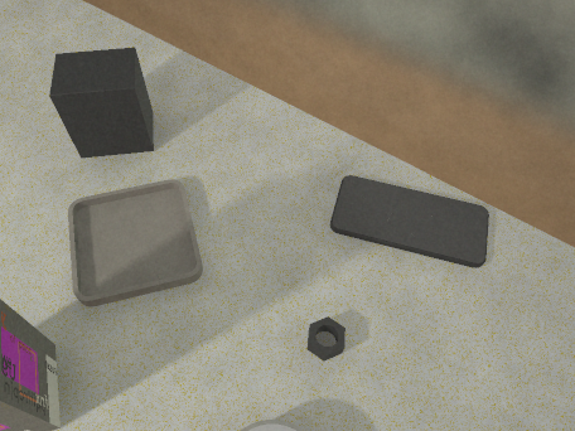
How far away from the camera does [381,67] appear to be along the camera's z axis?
613 mm

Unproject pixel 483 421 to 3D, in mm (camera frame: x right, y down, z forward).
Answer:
(167, 176, 396)

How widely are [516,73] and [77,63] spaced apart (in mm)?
467

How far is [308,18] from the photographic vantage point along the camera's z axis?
0.626 meters

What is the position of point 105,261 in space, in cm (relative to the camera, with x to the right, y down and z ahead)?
(-18.6, 4.7, 46.2)

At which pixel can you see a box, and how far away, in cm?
(104,101), 47.8 cm

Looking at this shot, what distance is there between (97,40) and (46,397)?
1.644 feet

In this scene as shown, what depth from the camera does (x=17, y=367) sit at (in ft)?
1.064

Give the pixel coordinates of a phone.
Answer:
(411, 221)

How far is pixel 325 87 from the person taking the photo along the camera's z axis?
27.25 inches

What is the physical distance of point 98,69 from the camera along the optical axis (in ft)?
1.588

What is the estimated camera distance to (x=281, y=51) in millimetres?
693

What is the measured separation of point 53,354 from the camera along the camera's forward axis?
40.3cm

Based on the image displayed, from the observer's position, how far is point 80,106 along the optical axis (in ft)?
1.569

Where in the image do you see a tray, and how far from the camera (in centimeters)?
(133, 242), 47.5 centimeters
